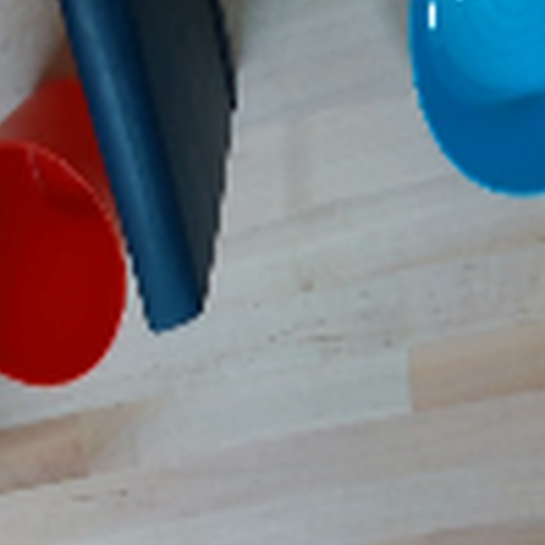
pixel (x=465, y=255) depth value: 357 mm
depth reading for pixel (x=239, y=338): 374 mm
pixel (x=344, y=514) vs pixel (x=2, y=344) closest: pixel (x=2, y=344)
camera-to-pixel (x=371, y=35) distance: 323 mm
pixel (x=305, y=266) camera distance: 361 mm
